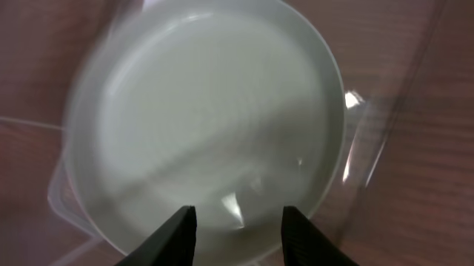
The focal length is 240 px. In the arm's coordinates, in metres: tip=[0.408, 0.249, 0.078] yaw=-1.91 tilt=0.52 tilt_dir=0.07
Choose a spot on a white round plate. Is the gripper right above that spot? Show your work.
White round plate: pixel (206, 114)
Spot straight below the gripper: (259, 184)
Gap right in the image ≈ -0.042 m
Gap up in the image ≈ 0.052 m
Image right, in the arm's axes = (cos(yaw), sin(yaw)) = (cos(-1.91), sin(-1.91)) = (-0.333, -0.943)
Image up, in the arm's axes = (-sin(yaw), cos(yaw)) = (0.943, -0.333)
Move = gap right × image right + gap up × image up = -0.042 × (-0.333, -0.943) + 0.052 × (0.943, -0.333) = (0.063, 0.022) m
New position = tip + move = (0.408, 0.249) + (0.063, 0.022) = (0.471, 0.271) m
Length of the move = √(0.063² + 0.022²) = 0.067 m
Lined up (within 0.02 m)? 0.067 ≥ 0.02, so no
